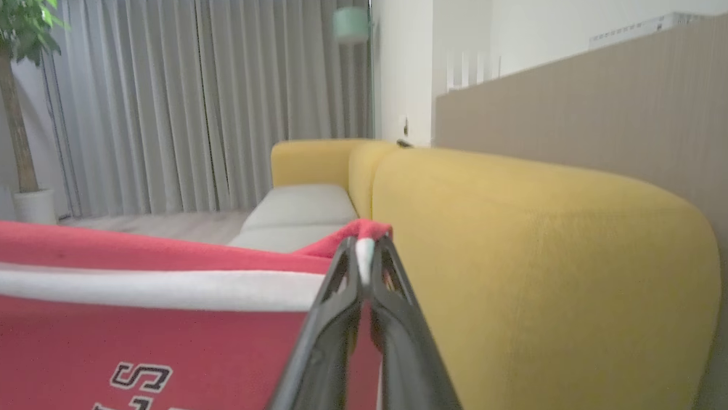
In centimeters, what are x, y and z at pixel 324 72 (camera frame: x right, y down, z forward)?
(-35.7, -118.4, 325.0)

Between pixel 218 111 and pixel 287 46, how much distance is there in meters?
0.841

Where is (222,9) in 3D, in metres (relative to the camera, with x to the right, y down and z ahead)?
(-1.193, -1.650, 3.049)

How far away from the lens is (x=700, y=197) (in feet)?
1.551

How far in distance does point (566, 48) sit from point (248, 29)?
275.9cm

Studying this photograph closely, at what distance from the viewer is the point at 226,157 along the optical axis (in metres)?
3.280

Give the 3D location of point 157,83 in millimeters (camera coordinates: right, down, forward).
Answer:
(-1771, -1045, 3084)

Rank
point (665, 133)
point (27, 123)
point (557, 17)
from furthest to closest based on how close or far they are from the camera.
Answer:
point (27, 123), point (557, 17), point (665, 133)

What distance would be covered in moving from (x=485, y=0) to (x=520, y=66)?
1.291 feet

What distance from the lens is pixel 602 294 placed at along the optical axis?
397 millimetres

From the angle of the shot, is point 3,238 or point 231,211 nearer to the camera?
point 3,238

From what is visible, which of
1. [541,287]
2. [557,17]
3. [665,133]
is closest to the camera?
[541,287]

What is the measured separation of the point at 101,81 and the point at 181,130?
0.746 meters

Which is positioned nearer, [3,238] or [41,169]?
[3,238]

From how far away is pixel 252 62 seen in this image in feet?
10.362

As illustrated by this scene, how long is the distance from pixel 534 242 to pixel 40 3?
342.3 cm

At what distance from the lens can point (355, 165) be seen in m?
2.112

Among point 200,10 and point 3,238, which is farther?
point 200,10

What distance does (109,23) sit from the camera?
295.6cm

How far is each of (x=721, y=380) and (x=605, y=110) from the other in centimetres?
44.9

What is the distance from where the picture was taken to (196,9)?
9.908 feet

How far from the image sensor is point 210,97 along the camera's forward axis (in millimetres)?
3167

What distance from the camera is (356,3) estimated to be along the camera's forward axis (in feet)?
10.421
